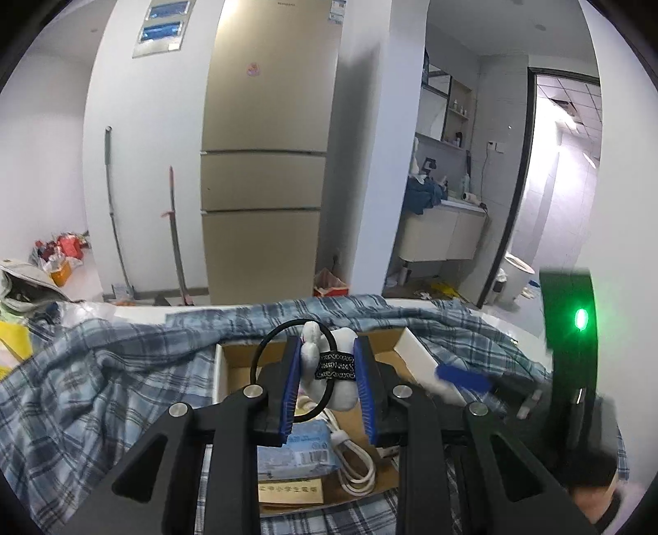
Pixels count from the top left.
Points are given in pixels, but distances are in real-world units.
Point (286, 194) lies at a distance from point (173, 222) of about 0.58 m.
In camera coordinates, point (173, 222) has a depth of 1.04 m.
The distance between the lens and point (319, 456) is 0.14 m.
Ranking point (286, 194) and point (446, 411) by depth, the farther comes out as point (286, 194).
